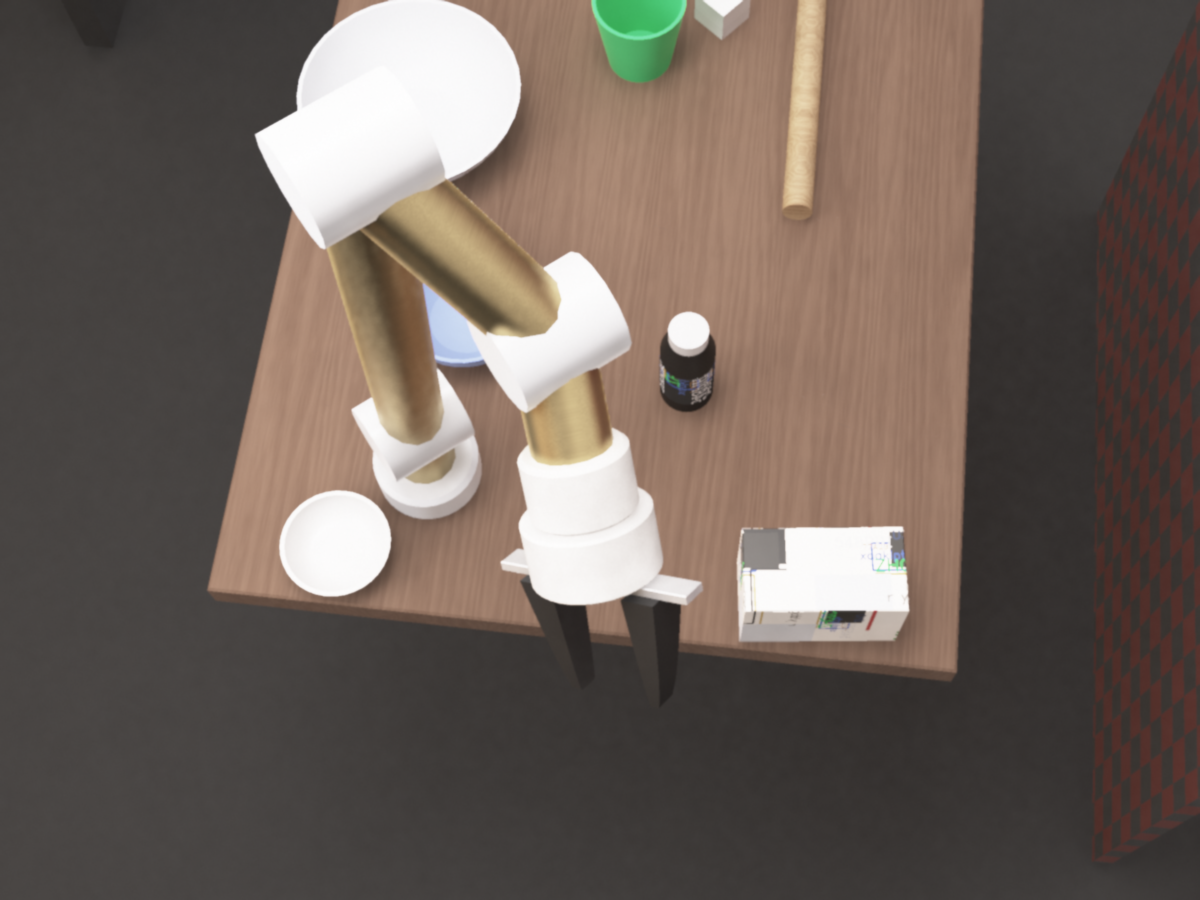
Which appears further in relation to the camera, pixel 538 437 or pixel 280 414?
pixel 280 414

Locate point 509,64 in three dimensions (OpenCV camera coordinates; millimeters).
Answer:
(-76, -324, 1370)

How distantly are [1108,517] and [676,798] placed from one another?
59.6 cm

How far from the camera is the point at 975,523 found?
196.1 centimetres

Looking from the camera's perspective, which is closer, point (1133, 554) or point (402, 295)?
point (402, 295)

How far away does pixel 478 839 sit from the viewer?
72.32 inches

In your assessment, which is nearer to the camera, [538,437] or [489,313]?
[489,313]

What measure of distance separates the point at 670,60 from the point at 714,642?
52.0 centimetres

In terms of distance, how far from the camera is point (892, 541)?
46.02 inches

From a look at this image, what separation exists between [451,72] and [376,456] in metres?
0.373

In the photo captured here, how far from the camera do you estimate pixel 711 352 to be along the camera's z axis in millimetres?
1231

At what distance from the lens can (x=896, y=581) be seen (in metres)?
1.157

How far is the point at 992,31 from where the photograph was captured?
7.322 ft

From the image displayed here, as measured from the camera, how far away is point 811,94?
1.379 metres

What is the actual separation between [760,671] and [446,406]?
2.758 ft

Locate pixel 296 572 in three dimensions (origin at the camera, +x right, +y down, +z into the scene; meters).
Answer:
(-0.231, 0.093, 1.241)

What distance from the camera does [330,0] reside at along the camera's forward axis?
228.8 centimetres
